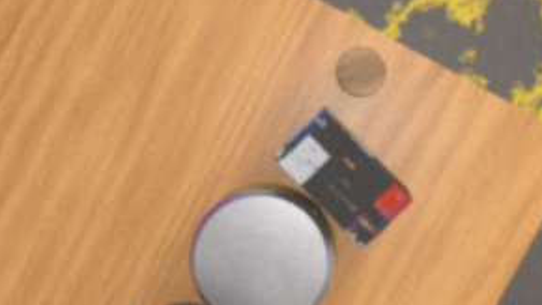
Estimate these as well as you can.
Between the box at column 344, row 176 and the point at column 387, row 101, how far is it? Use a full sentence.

The direct distance between the point at column 387, row 101 and the box at column 344, row 176 works out to 7 cm.

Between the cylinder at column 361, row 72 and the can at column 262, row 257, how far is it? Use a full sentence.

The direct distance between the can at column 262, row 257 and the cylinder at column 361, row 72 works out to 12 cm.

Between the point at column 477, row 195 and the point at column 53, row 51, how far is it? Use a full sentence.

The direct distance between the point at column 53, row 51 and the point at column 477, row 195 works out to 27 cm.

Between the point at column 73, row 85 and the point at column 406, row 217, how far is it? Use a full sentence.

The direct distance between the point at column 406, row 217 and the point at column 73, row 85 works out to 22 cm.

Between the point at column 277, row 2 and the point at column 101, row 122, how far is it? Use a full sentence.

The direct distance between the point at column 101, row 122 and the point at column 277, row 2 works out to 13 cm.

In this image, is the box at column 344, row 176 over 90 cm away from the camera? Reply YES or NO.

NO

